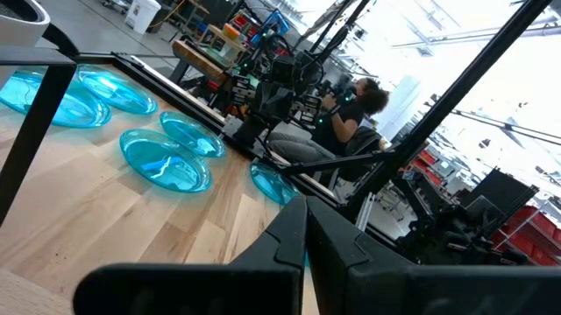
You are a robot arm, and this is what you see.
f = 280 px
Robot, how far forward along the approach axis is the plate at column 159, row 157 from your fingertips, in centimetres? Reply in plain English. -> In the gripper's forward direction, the gap from the tips to the plate at column 159, row 157 measures 34 centimetres.
gripper has to go right for the plate at column 159, row 157? (Y/N) -> N
